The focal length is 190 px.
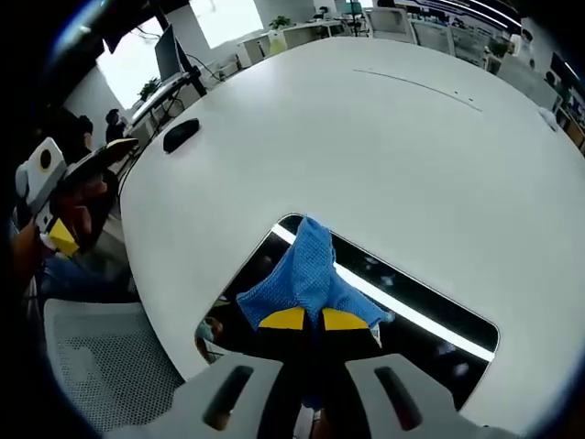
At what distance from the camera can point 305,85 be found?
0.329 m

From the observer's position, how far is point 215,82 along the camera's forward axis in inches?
118.71

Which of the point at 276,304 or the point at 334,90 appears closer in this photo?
the point at 276,304

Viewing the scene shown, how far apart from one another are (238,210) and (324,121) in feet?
0.548

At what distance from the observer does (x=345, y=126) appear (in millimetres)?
225

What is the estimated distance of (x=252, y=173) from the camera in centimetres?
22.3

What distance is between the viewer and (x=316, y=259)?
0.107 metres

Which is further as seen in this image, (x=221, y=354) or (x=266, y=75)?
(x=266, y=75)

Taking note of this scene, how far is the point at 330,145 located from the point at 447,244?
0.165 m

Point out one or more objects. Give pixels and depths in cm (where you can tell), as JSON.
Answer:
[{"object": "mesh chair", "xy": [109, 366]}, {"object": "mirror", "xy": [412, 334]}, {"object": "blue cleaning cloth", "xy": [306, 275], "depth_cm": 10.3}, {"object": "white bench", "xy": [384, 155], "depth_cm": 18.6}]

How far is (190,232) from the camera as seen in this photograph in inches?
8.13

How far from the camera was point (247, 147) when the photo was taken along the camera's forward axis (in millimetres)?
256

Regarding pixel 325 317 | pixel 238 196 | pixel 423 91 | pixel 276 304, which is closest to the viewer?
pixel 325 317

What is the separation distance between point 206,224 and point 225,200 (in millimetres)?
35

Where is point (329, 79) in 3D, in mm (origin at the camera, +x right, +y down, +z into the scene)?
(75, -299, 325)

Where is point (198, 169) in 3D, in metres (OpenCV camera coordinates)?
(-0.147, -0.078, 0.268)

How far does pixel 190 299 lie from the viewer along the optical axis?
0.536 feet

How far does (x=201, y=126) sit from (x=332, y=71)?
329mm
